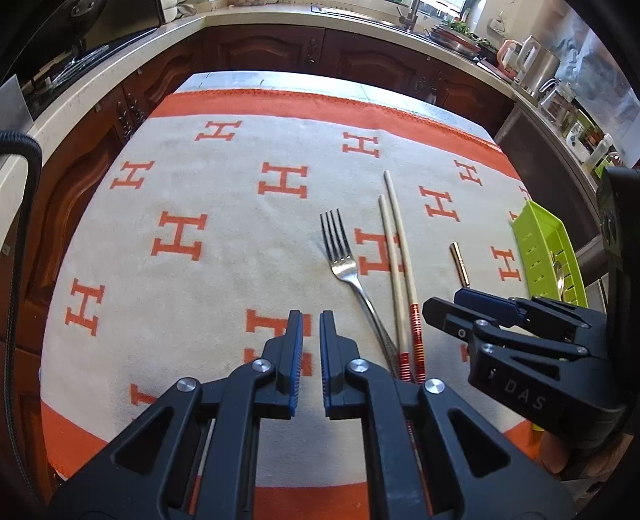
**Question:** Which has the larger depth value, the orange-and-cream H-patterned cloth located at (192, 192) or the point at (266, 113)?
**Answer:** point at (266, 113)

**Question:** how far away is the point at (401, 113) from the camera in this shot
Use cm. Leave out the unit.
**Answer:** 35

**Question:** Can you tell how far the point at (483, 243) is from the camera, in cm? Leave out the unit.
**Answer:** 23

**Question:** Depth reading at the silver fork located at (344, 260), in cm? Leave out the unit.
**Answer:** 19

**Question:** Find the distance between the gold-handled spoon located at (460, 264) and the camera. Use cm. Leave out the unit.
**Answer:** 21

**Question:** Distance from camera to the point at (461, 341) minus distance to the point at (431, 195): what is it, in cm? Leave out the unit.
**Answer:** -8

